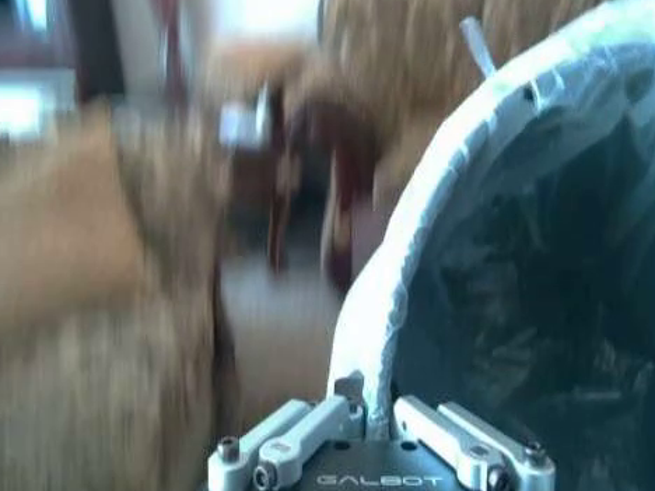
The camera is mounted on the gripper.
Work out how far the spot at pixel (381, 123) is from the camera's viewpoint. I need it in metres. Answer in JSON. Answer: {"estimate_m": 1.73}
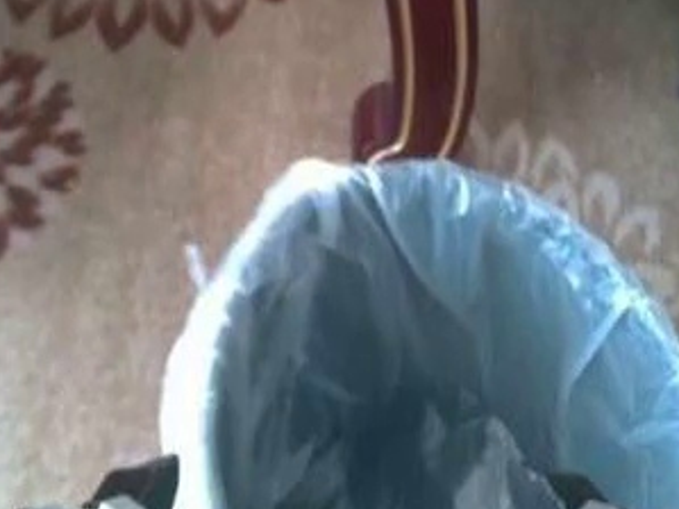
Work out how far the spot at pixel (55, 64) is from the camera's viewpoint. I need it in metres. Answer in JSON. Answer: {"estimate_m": 0.73}
